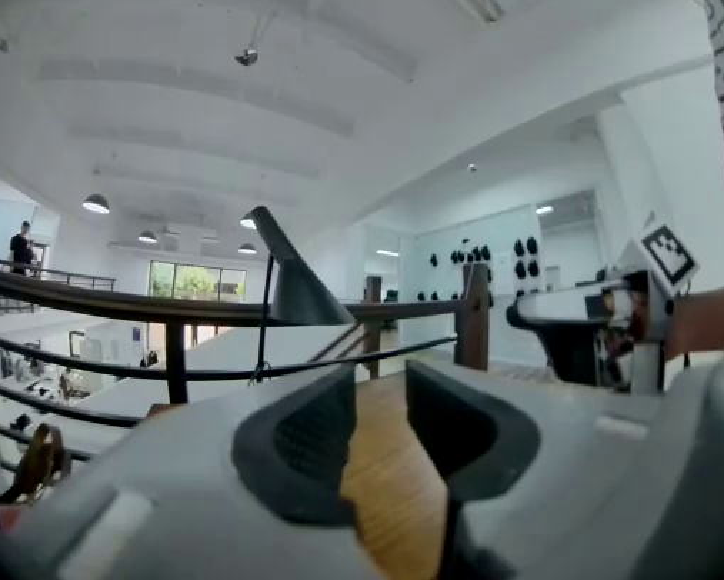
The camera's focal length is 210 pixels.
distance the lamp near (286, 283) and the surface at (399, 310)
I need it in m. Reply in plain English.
~0.75 meters
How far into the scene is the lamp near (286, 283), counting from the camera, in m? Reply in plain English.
It's roughly 0.44 meters from the lens.
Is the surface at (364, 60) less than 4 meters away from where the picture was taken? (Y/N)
Y
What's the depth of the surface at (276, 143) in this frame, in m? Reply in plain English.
I'd estimate 3.40 meters.
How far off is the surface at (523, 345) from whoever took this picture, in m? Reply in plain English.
2.99 meters, roughly.
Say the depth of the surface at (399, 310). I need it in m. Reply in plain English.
Depth: 1.09 meters.
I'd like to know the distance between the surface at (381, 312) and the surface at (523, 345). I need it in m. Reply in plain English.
Somewhere around 3.29 meters.
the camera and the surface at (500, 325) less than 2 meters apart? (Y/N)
N
